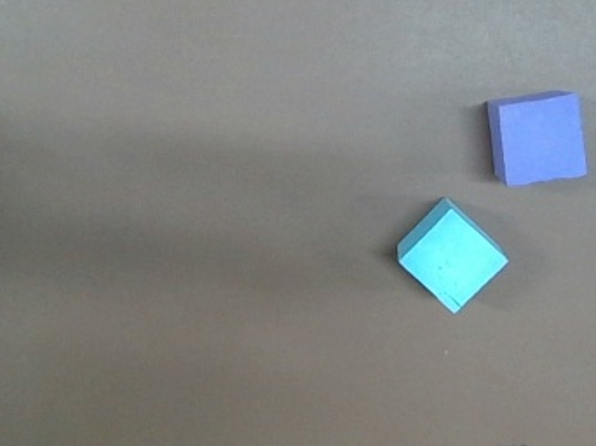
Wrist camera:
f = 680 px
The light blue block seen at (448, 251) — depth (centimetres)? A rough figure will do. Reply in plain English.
52 cm or so.
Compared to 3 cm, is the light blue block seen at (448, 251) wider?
Yep.
